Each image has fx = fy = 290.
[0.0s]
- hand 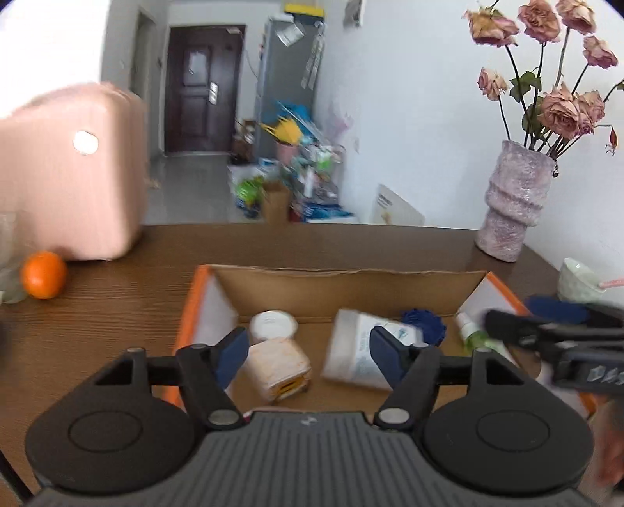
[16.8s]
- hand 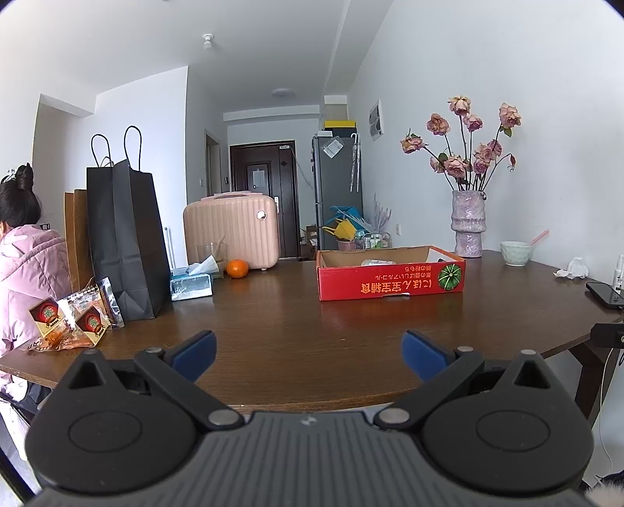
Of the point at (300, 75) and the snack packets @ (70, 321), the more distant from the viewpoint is the point at (300, 75).
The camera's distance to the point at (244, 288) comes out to 73.3 cm.
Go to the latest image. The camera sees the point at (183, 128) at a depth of 273.0 cm.
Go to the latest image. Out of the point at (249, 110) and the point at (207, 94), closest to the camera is the point at (207, 94).
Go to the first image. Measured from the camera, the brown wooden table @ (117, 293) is 29.9 cm away.
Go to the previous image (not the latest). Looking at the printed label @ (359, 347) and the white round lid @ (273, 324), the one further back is the white round lid.
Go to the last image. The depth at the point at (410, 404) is 6.3 cm.
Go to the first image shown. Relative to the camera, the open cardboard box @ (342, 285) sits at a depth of 28.9 cm.
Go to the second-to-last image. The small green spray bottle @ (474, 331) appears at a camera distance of 28.4 cm.
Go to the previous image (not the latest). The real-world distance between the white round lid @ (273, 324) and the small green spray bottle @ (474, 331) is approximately 22.0 cm.
